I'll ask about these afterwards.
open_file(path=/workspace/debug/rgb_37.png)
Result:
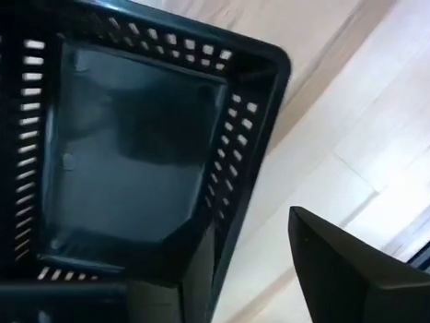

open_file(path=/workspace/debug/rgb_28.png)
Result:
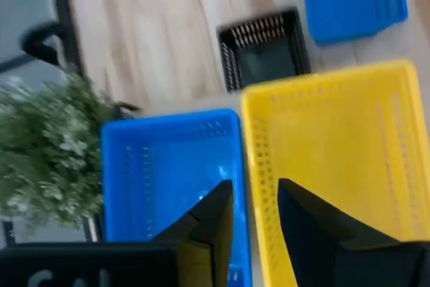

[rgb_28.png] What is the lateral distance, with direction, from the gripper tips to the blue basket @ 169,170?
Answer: Compared with the fingertips, the blue basket @ 169,170 sits off to the side by 7.3 cm to the left.
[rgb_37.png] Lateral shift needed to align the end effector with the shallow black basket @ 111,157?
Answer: I need to move sideways to line up with the shallow black basket @ 111,157, and the move is 7.2 cm to the left.
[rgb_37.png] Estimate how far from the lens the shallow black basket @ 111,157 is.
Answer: From the lens, the shallow black basket @ 111,157 is about 16.4 cm away.
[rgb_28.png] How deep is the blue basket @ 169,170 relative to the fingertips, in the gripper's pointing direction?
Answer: Depth-wise, along the approach, the blue basket @ 169,170 lies in front of the fingers by 14.0 cm.
